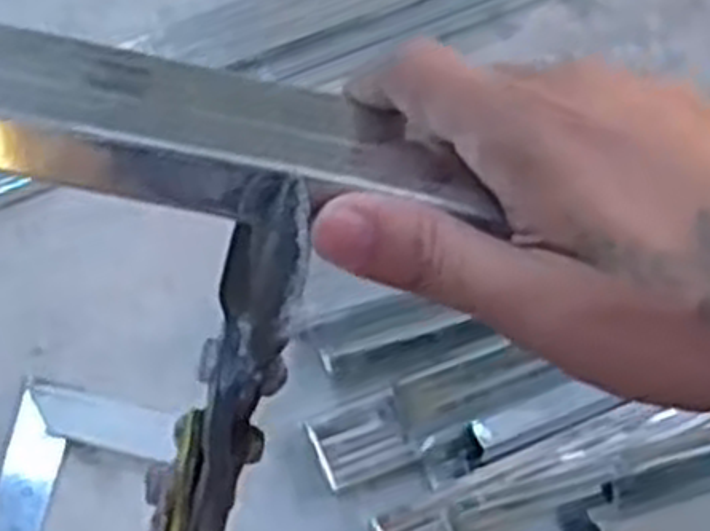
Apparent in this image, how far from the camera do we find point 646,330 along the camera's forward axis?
0.277m

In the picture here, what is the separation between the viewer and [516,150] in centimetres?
28.7

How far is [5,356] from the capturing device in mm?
787

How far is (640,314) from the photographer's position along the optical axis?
0.276m

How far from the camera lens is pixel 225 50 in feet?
2.865

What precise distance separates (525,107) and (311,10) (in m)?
0.641

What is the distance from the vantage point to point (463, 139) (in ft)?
0.984

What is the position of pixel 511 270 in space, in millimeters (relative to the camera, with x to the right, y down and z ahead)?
(35, 1, 279)

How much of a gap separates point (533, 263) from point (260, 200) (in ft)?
0.219

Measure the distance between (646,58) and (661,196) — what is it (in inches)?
27.70

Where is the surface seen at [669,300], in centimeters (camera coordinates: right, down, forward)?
(6.8, 0.7, 27.4)

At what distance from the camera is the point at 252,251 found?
0.981 feet

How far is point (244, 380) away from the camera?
30.0 cm

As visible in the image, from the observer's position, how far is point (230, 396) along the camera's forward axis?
30.1 centimetres

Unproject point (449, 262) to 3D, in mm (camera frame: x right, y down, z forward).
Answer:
(21, -1, 280)
